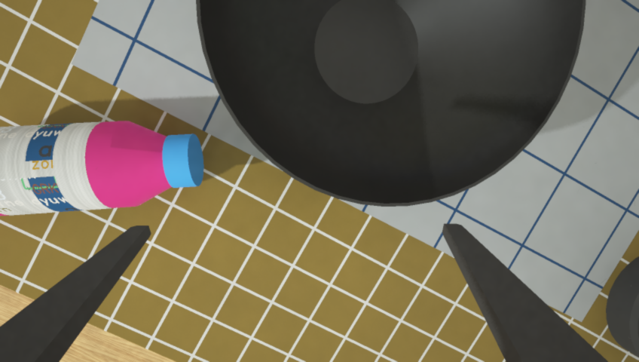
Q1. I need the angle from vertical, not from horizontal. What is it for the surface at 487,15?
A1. 46 degrees.

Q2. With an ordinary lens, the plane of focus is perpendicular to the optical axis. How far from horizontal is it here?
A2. 9 degrees.

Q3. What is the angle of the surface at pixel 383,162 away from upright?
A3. 40 degrees.

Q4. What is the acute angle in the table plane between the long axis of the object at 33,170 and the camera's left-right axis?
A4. 3 degrees.

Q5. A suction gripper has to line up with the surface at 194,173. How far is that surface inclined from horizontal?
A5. 89 degrees.

